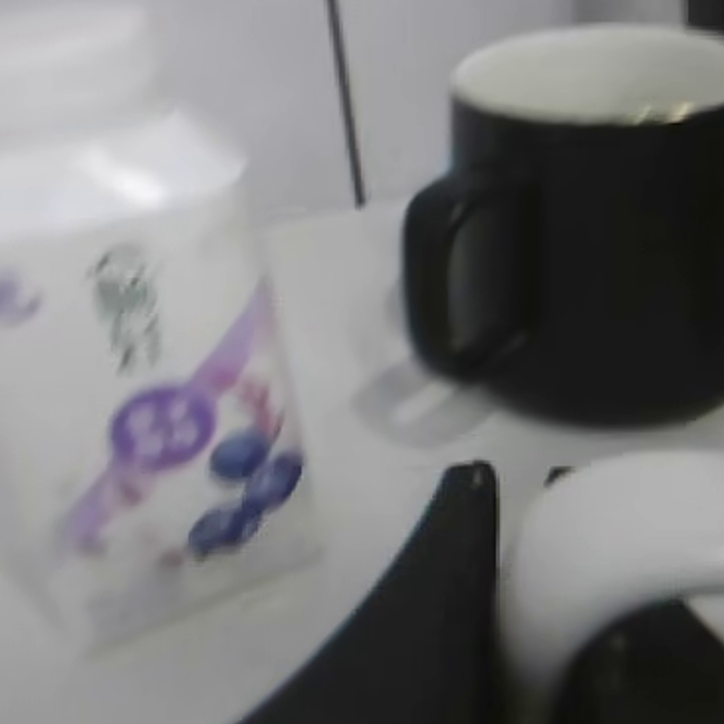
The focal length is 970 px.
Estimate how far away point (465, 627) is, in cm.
8.1
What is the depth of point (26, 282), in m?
0.161
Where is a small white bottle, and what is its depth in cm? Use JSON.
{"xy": [84, 217], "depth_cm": 16.3}
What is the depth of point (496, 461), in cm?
24.2
